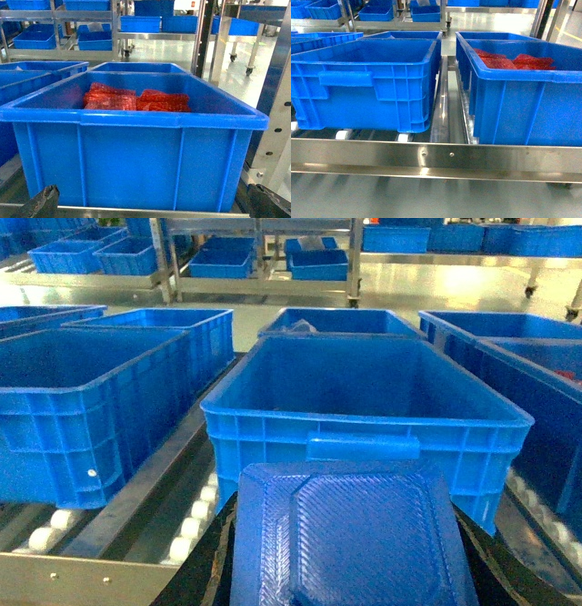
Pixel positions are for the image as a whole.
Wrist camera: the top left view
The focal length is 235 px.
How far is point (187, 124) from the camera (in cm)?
29.6
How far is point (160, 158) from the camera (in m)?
0.325
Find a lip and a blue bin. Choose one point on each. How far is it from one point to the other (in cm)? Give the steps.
Lip: at (132, 119), depth: about 29.3 cm
Blue bin: at (132, 149), depth: about 32.0 cm
Offset across the image: about 3.8 cm
Depth offset = 32.0 - 29.3 = 2.7 cm
Total distance = sqrt(offset across the image^2 + depth offset^2) = sqrt(3.8^2 + 2.7^2) = 4.7 cm
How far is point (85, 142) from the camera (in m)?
0.320
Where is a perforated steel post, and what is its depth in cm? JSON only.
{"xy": [289, 96], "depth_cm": 38.5}
